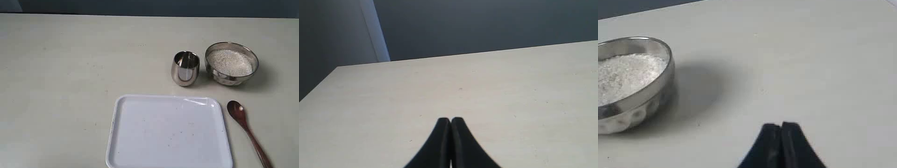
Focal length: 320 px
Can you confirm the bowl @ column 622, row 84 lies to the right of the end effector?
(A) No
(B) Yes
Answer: A
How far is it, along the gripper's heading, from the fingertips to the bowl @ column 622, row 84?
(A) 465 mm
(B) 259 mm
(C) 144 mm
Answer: B
